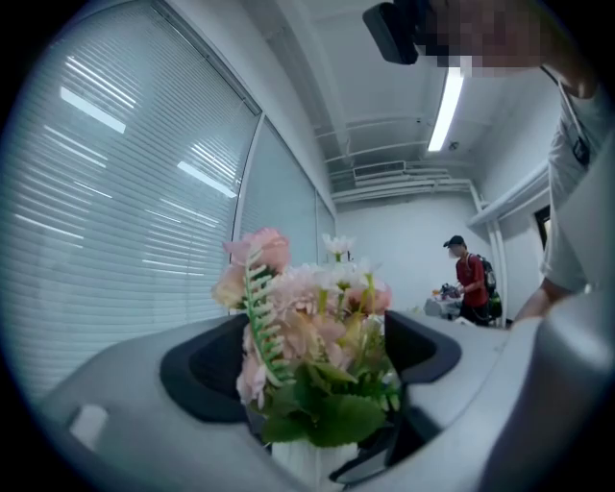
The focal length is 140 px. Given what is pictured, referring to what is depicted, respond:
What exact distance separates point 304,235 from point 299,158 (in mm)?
846

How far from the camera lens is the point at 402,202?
96.36 inches

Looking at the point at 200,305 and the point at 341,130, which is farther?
the point at 341,130

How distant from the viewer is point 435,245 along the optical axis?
6.863ft

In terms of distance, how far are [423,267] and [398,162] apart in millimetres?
1782

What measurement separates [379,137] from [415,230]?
1694 millimetres

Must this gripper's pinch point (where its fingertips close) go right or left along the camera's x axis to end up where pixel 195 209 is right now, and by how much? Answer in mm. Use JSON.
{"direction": "left", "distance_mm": 462}

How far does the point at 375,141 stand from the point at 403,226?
60.49 inches

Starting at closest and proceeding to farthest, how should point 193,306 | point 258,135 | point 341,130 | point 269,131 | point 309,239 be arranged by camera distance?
point 193,306
point 258,135
point 269,131
point 309,239
point 341,130

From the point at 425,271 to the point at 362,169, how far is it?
6.664ft

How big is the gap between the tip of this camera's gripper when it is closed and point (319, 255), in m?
1.628

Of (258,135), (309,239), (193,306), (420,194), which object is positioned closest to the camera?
(193,306)

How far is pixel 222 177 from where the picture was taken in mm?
594

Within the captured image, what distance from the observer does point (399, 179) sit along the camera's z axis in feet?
6.895

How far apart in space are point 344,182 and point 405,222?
1.356 m

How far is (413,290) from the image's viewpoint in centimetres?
206.6

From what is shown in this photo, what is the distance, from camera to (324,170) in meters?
2.292

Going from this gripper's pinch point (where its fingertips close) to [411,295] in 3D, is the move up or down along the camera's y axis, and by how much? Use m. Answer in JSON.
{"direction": "down", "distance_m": 0.804}

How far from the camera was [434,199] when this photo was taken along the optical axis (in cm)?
223.7

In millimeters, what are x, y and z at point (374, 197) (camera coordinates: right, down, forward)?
(1157, -857, 2453)

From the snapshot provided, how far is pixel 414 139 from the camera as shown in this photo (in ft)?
5.577

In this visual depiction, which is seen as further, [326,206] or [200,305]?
[326,206]

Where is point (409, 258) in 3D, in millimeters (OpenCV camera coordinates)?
(1698, 253, 2199)

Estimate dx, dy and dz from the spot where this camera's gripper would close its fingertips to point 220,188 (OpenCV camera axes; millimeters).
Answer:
(-427, -312, 475)

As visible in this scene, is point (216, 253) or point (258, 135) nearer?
point (216, 253)

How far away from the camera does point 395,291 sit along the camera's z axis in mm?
2160

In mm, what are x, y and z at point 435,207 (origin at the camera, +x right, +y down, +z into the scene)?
(2378, -711, 2209)
